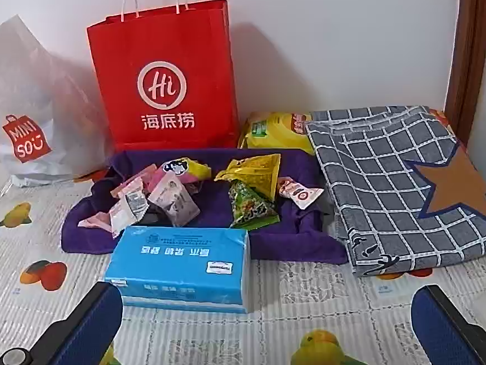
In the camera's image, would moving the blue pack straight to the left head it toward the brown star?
no
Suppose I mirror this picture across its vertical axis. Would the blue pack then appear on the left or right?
right
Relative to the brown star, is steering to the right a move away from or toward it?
toward
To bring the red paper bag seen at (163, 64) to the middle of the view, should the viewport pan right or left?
left
